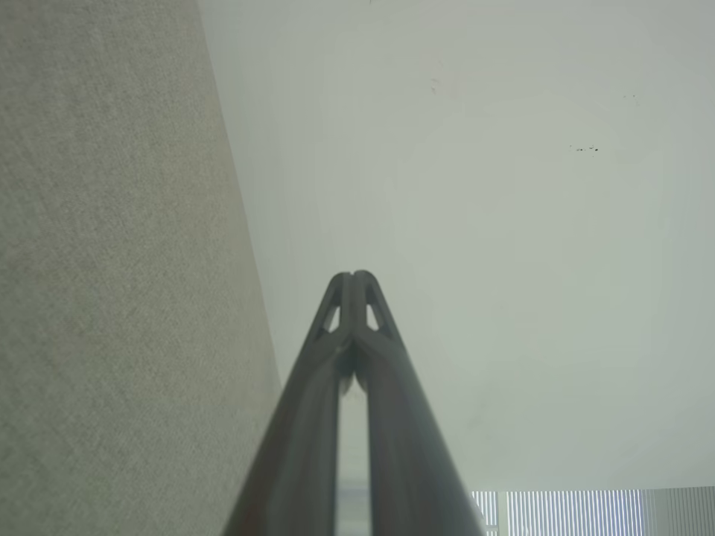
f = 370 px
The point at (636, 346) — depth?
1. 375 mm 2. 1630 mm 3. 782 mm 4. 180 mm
3. 782 mm
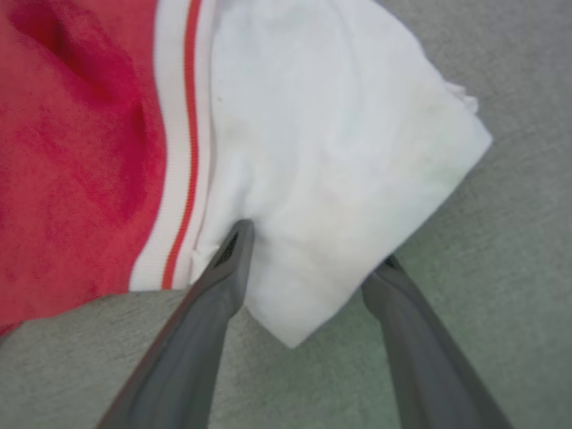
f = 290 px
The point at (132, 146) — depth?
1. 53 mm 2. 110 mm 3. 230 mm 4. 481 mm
2. 110 mm
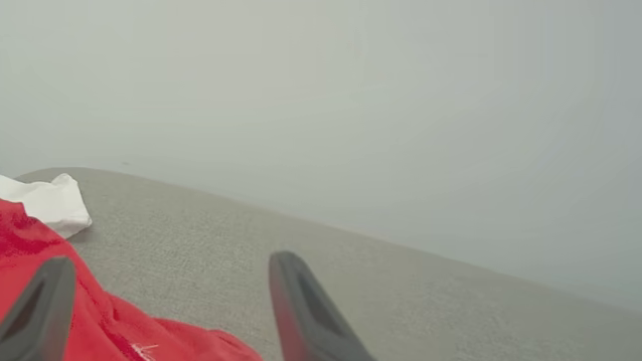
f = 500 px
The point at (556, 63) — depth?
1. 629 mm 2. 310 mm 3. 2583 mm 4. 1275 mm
1. 629 mm
